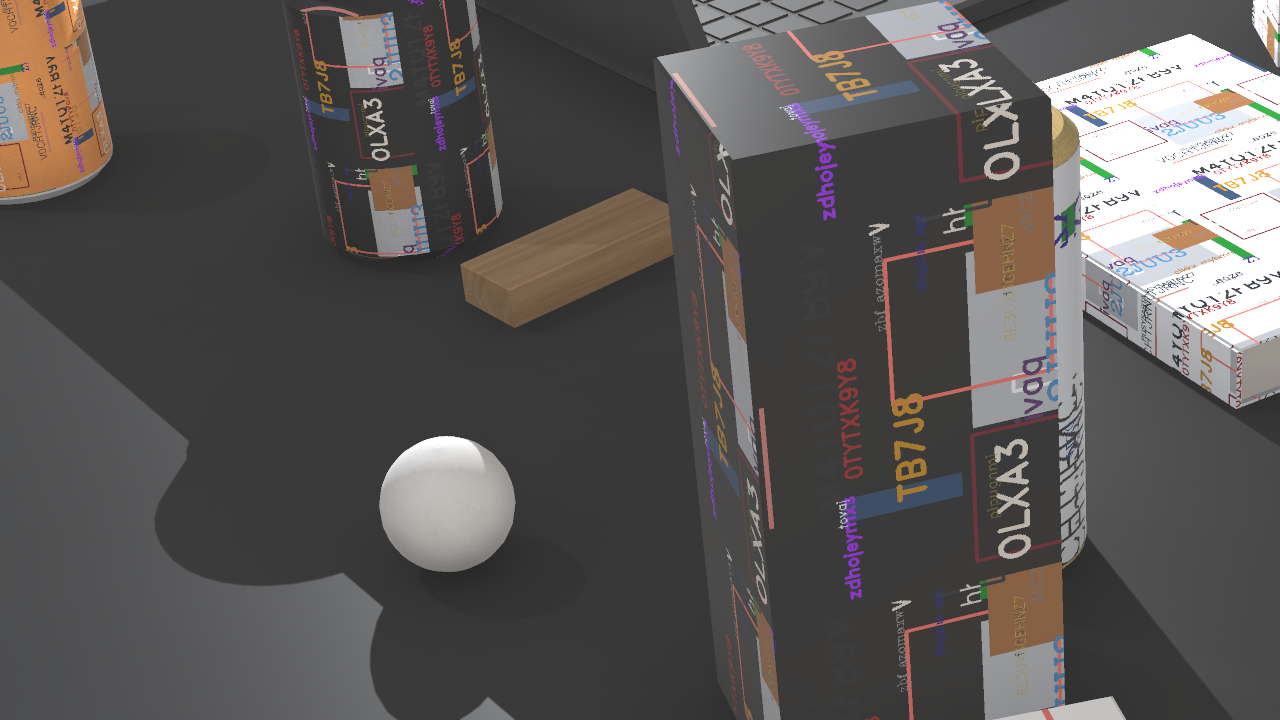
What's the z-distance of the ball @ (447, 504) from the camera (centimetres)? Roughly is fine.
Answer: The depth is 75 cm.
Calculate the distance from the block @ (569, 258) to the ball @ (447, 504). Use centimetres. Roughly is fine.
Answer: 18 cm or so.
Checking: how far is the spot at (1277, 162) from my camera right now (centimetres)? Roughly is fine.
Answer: 90 cm or so.
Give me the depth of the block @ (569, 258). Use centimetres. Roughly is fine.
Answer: The block @ (569, 258) sits about 90 cm away.
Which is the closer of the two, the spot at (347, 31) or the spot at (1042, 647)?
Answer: Looks like the spot at (1042, 647).
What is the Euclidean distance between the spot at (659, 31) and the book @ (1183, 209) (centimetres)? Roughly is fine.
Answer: I'd say 24 cm.
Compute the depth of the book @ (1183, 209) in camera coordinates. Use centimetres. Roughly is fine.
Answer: Roughly 88 cm from the viewpoint.
